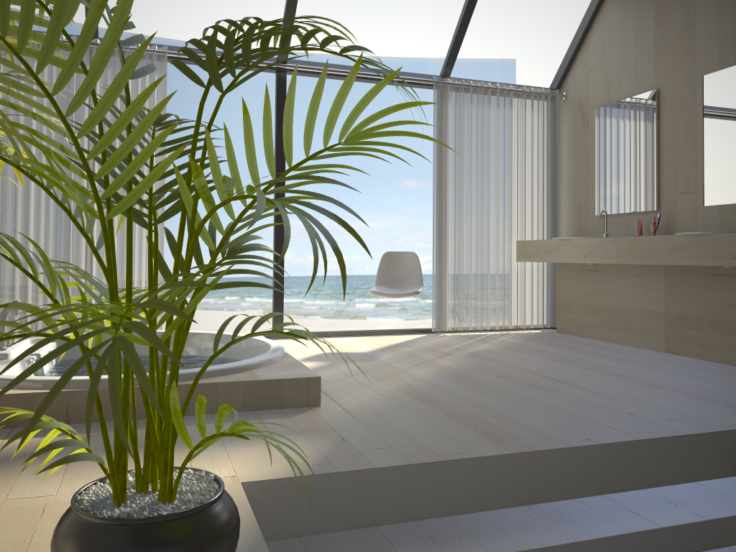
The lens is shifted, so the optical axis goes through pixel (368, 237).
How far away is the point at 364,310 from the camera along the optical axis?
15414 millimetres

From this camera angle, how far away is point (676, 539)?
1.93 metres

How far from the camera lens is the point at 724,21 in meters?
4.05

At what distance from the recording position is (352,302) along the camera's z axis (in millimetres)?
15386

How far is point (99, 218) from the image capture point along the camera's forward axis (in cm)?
97

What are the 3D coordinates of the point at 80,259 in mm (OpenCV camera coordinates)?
(-1931, 148, 4269)

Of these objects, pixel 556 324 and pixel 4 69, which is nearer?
pixel 4 69

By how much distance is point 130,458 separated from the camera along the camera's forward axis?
1979 millimetres

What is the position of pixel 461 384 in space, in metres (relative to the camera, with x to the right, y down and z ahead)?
(0.46, 0.73, 3.18)

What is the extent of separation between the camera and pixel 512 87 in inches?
213

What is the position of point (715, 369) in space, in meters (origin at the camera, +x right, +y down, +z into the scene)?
(2.01, 0.76, 3.68)

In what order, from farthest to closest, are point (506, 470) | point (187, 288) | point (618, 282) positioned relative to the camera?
point (618, 282)
point (506, 470)
point (187, 288)

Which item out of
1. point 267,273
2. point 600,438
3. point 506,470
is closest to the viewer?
point 506,470

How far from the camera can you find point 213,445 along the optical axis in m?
2.12

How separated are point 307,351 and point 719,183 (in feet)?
9.41

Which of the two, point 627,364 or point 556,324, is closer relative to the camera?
point 627,364

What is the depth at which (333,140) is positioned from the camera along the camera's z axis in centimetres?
1543

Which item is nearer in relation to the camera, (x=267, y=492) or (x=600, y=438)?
(x=267, y=492)

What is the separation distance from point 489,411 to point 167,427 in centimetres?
185

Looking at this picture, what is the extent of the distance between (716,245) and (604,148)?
69.8 inches

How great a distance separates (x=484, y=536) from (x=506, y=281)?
368cm

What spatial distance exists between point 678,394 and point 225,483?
7.28 ft

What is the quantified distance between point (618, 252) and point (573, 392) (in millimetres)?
1469
